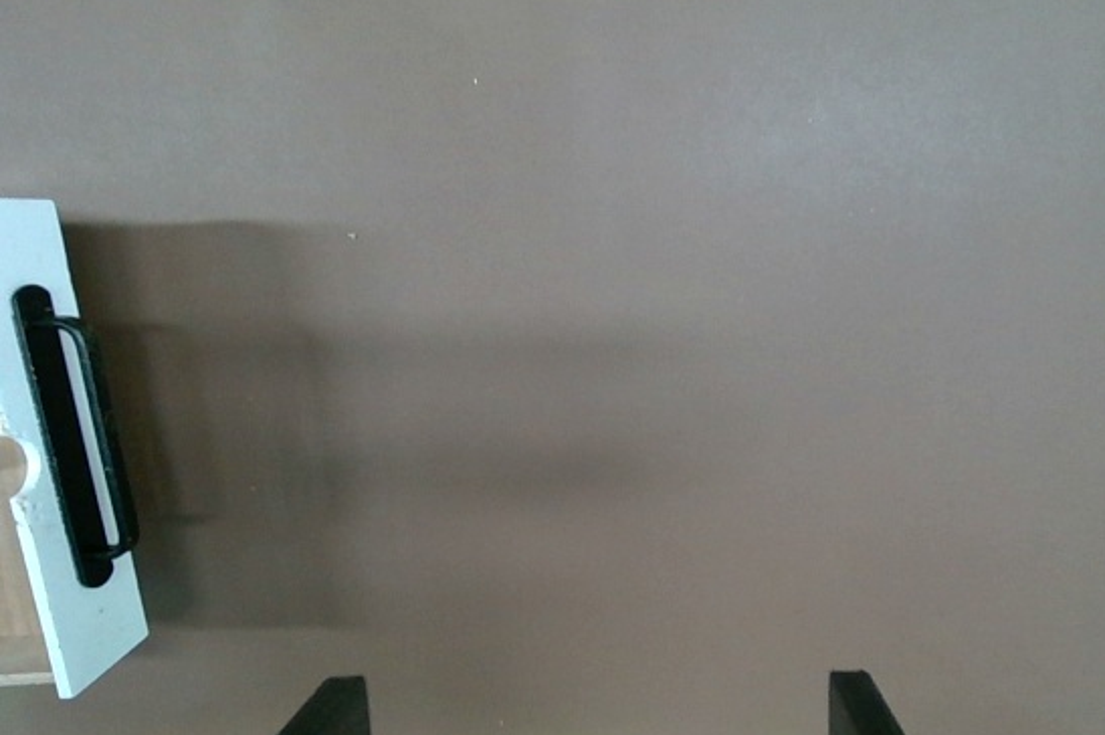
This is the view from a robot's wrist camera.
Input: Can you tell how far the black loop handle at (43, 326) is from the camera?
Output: Approximately 484 millimeters.
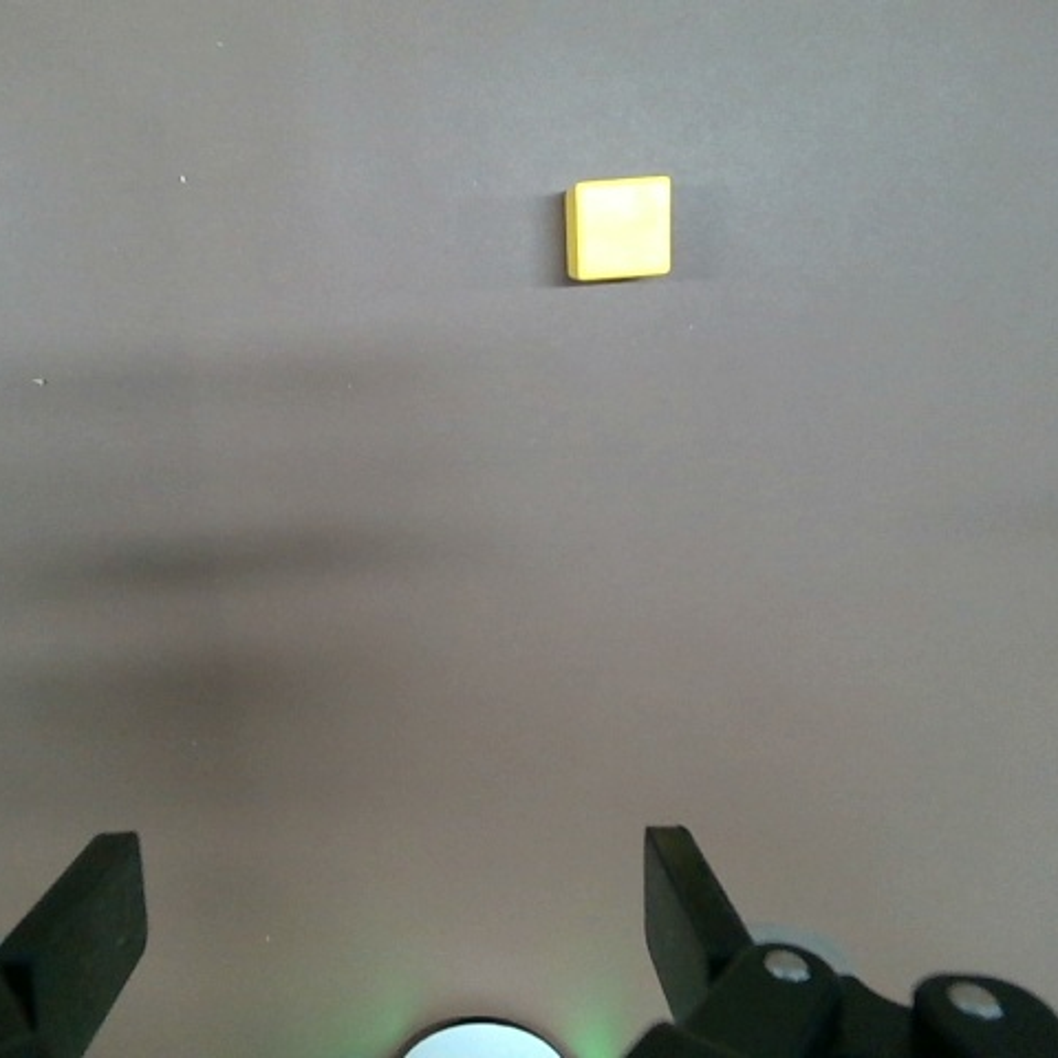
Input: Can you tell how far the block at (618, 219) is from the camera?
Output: Approximately 460 millimeters.
